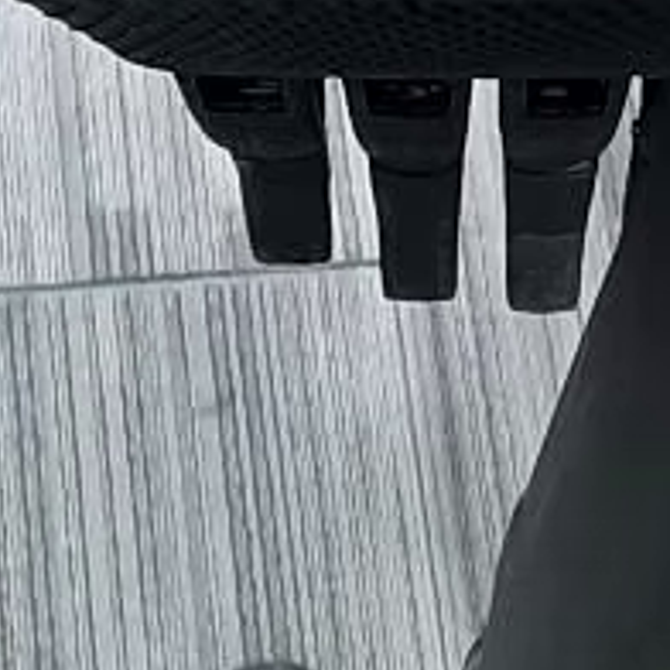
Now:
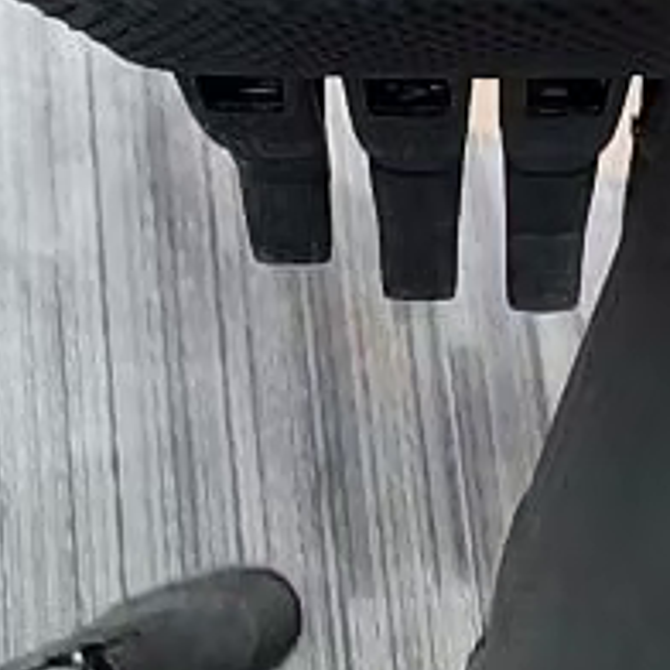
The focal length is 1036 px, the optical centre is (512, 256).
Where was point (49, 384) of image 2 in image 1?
[549, 337]
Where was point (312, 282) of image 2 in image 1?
out of view
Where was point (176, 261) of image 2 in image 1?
hidden
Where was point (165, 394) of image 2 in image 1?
hidden
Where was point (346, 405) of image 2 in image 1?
out of view
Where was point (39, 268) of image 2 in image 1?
hidden
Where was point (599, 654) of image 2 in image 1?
on the gripper
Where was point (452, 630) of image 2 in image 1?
out of view
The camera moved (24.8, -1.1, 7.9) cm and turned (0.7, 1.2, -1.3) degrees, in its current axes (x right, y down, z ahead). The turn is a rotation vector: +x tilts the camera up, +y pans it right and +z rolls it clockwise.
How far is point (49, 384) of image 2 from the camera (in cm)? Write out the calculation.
In image 1: (549, 337)
Lens distortion: small
With the camera's turn undone = (549, 337) rotated by (-0.7, -1.2, 1.3) degrees = (525, 350)
Parallax in x = 525 - 49 = 476 px
Pixels from centre = 525 - 512 = 13 px
Depth = (focal length * move right - pixels from centre * move ahead) / parallax = (1036 * 24.8 - 13 * 7.9) / 476 = (25692.8 - 102.7) / 476 = 25590.1 / 476 = 53.8 cm
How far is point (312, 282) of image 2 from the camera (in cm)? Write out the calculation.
In image 1: out of view, so can't triangulate
Depth ≈ 58.8 cm
